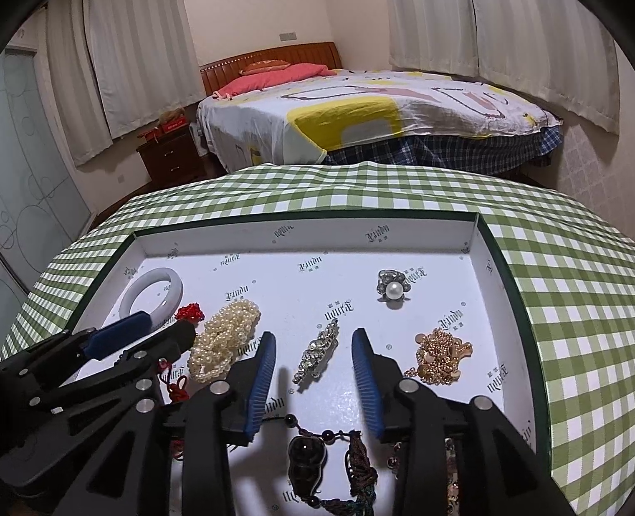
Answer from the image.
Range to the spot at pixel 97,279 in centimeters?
17.9 cm
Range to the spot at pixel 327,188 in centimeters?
25.3 cm
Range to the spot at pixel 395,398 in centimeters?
6.9 cm
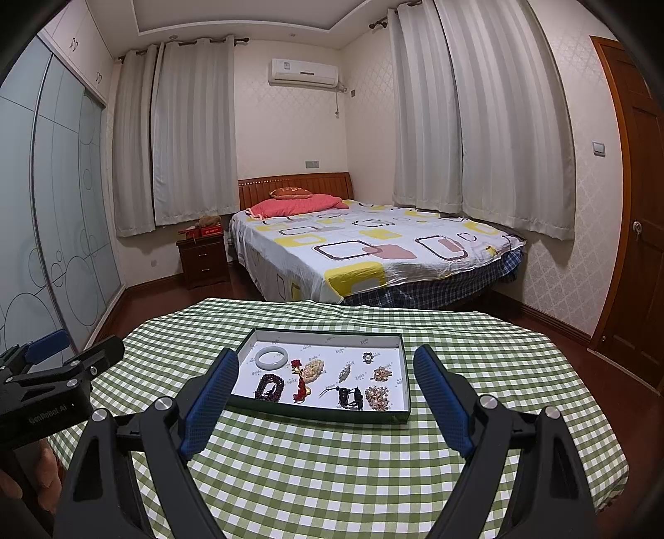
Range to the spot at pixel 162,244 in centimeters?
223.6 cm
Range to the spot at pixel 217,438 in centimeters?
32.1 cm
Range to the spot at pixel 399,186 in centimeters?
216.9 cm
